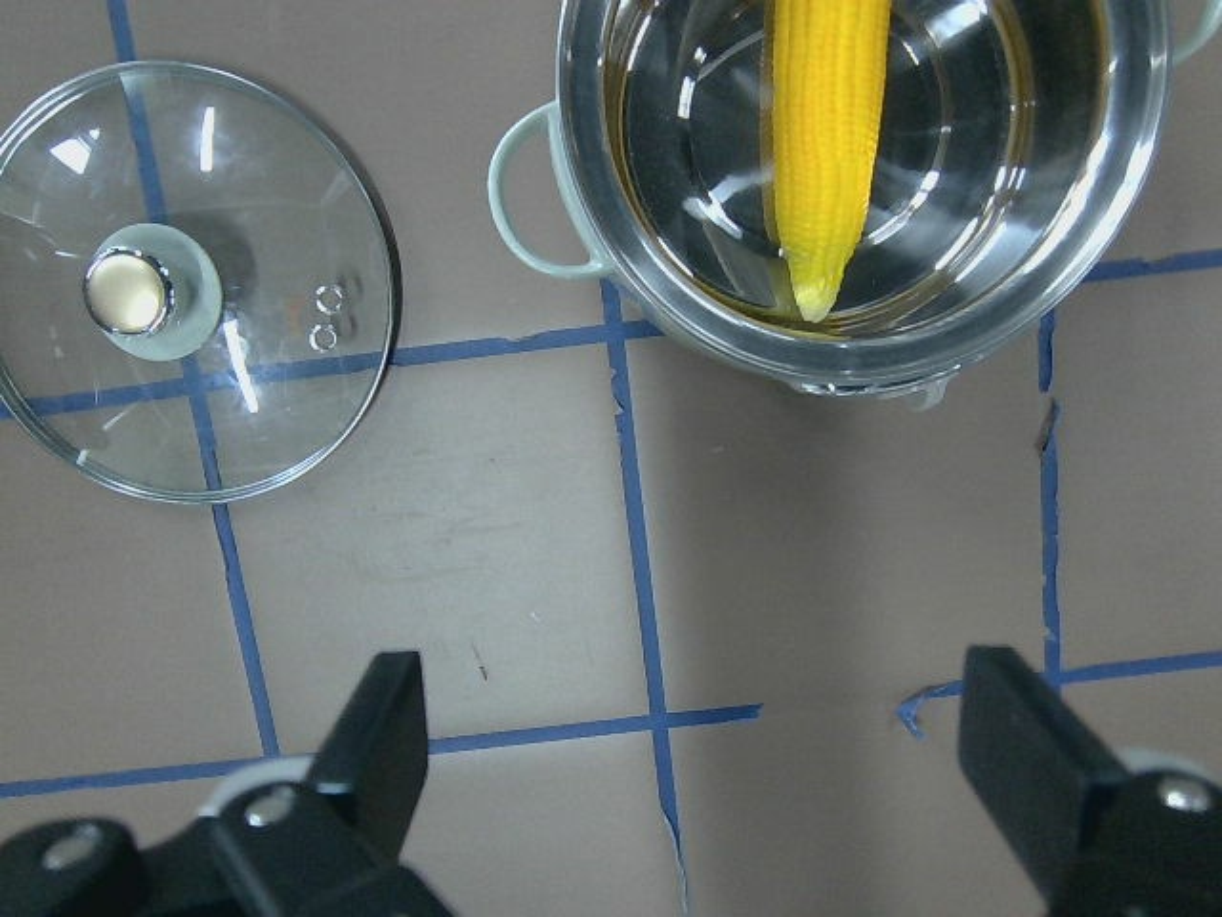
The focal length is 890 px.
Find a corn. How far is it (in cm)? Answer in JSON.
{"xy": [825, 42], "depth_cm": 38.6}
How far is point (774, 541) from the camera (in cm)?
52.6
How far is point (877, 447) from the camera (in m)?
0.514
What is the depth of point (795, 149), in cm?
39.9
